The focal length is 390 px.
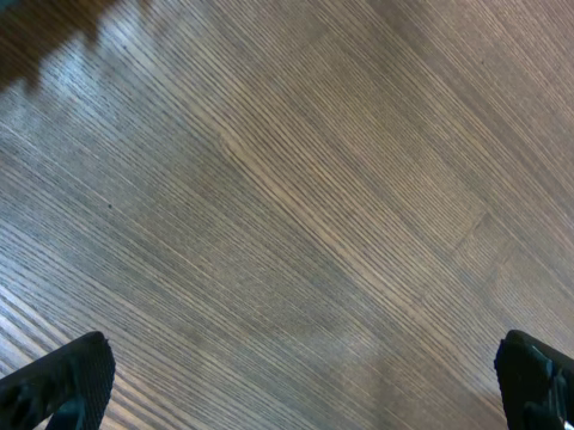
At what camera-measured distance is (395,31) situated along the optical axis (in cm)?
24.7

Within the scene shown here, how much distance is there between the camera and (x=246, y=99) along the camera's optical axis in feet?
0.731

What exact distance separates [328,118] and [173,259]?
0.398 ft

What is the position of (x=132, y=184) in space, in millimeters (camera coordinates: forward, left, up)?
(208, 81, 16)

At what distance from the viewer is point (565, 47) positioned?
284mm

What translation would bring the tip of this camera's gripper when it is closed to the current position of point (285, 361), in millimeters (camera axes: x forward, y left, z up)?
(134, 5, -52)

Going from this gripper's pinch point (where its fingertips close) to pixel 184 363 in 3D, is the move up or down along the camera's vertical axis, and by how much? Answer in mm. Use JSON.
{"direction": "down", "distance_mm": 47}

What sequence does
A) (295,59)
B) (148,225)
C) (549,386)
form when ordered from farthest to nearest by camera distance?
(295,59) → (148,225) → (549,386)

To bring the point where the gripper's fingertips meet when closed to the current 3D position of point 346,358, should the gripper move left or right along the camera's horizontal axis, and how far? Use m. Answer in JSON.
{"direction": "right", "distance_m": 0.033}

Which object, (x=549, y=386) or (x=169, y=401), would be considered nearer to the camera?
(x=549, y=386)

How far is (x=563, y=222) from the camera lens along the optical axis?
0.284 m

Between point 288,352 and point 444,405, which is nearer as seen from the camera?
point 288,352

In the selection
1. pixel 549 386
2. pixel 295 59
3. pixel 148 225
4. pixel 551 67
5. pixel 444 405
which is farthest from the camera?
pixel 551 67

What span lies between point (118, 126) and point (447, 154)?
0.665 ft

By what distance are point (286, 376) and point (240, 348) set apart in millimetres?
33

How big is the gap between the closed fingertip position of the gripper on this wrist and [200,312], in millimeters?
134

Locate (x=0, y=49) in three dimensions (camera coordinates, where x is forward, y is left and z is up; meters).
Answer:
(0.193, 0.138, 0.080)

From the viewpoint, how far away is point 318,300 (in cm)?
23.4

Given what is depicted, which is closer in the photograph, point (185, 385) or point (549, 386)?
point (549, 386)

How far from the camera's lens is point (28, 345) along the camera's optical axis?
0.643 ft

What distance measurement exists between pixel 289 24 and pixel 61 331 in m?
0.209

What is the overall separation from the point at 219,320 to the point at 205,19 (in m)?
0.168

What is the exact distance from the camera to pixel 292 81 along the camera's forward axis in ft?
0.753

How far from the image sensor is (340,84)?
23.7 cm

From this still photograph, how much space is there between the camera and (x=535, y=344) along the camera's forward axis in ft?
0.265

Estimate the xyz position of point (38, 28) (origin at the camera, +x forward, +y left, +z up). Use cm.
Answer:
(19.7, 12.2, 9.3)

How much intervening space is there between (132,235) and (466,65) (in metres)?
0.241
